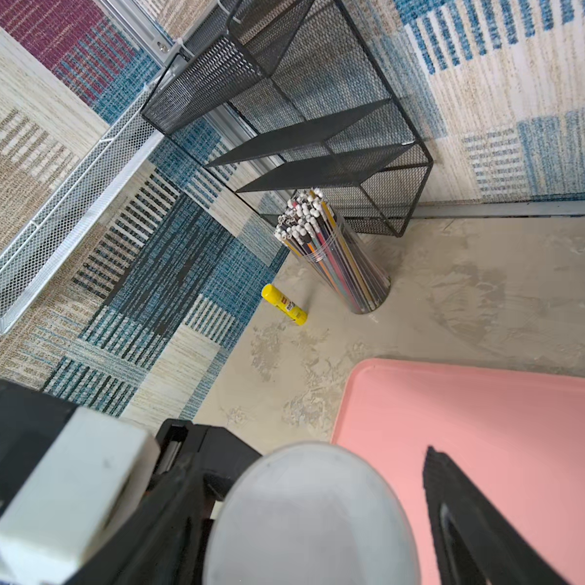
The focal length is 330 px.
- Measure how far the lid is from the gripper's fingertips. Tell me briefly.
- It measures 11 millimeters.
